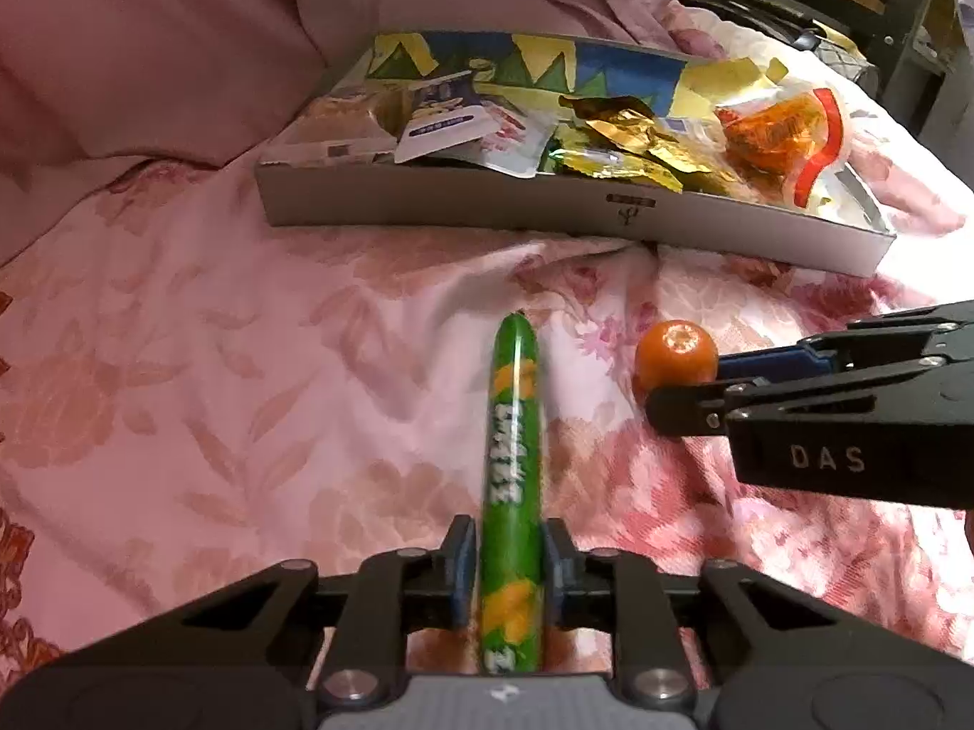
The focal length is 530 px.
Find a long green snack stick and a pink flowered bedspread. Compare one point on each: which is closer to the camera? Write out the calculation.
Long green snack stick: pixel (514, 479), depth ≈ 15.8 cm
Pink flowered bedspread: pixel (219, 372), depth ≈ 18.5 cm
Compare the depths: 15.8 < 18.5
Closer to the camera: long green snack stick
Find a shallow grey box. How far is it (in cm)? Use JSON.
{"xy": [575, 223], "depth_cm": 24.7}
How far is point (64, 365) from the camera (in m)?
0.170
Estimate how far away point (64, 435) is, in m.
0.154
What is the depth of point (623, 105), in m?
0.270
